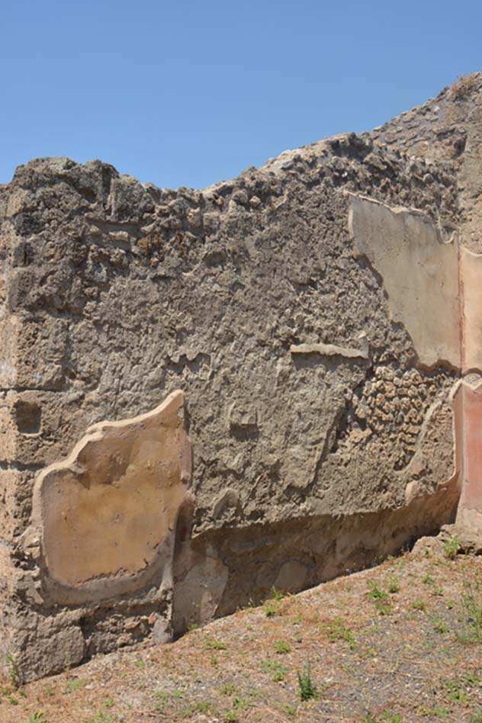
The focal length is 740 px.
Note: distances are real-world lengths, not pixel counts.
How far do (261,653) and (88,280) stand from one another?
6.60ft

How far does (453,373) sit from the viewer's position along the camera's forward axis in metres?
5.62

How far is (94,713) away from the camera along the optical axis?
9.95 ft

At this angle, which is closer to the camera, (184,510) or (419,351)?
(184,510)

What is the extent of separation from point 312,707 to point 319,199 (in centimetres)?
297

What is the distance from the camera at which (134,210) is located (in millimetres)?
3781

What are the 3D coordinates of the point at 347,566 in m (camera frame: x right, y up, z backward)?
(0.69, -1.33, -4.78)

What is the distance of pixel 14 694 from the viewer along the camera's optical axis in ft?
10.5

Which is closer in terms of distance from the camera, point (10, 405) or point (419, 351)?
point (10, 405)

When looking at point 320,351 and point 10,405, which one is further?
point 320,351

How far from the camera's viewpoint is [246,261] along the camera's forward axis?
4244mm

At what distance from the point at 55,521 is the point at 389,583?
2.22 metres

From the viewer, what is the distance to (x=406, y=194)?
5.37m

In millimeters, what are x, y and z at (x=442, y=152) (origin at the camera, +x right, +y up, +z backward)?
(1631, 1687, -5948)

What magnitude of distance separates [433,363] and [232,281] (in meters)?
1.99

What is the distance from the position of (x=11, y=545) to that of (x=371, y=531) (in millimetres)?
2523

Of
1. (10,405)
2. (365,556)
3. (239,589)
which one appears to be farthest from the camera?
(365,556)

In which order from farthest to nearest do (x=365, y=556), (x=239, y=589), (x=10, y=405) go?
(x=365, y=556) > (x=239, y=589) > (x=10, y=405)

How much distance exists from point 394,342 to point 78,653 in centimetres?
293

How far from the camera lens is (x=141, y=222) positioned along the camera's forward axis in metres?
3.80

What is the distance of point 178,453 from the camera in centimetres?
383

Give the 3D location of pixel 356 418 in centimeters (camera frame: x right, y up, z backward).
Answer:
(76, -37, -481)

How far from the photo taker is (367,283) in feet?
16.3
